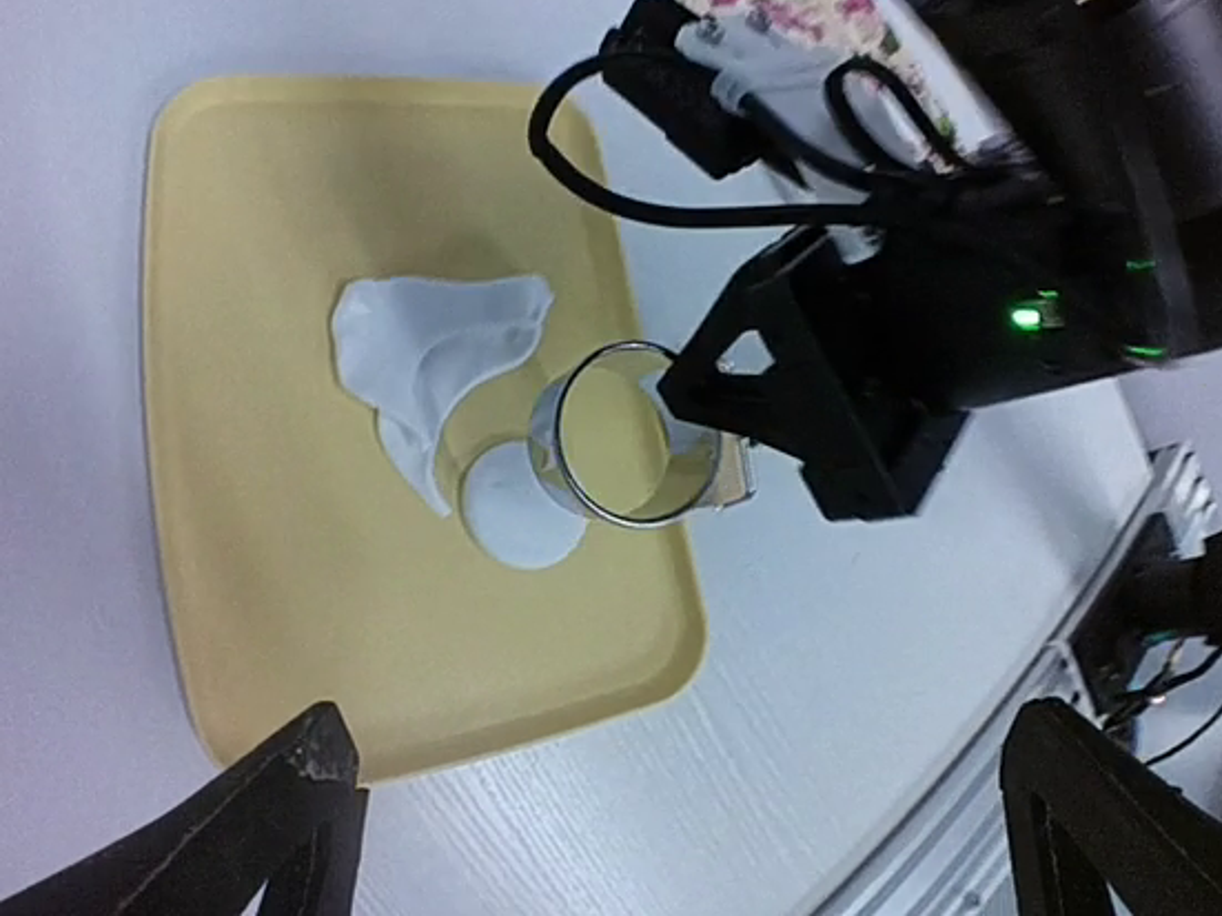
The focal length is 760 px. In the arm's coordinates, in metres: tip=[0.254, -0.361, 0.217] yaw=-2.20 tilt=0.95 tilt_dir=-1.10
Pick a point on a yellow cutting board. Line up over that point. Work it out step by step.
Yellow cutting board: at (318, 584)
Where the gripper would land: (397, 668)
Offset right in the picture ≈ -0.033 m
Offset up in the picture ≈ 0.029 m
Picture right, in the arm's axes = (cos(yaw), sin(yaw)) = (cos(-2.20), sin(-2.20)) = (-0.589, -0.808)
Picture up, in the arm's axes = (-sin(yaw), cos(yaw)) = (0.808, -0.589)
Move = offset right × picture right + offset up × picture up = -0.033 × (-0.589, -0.808) + 0.029 × (0.808, -0.589) = (0.043, 0.010) m
Goal = tip + move = (0.254, -0.361) + (0.043, 0.010) = (0.297, -0.351) m
Length of the move = √(0.043² + 0.010²) = 0.044 m
Lined up before moving (within 0.02 m)? 0.044 ≥ 0.02, so no
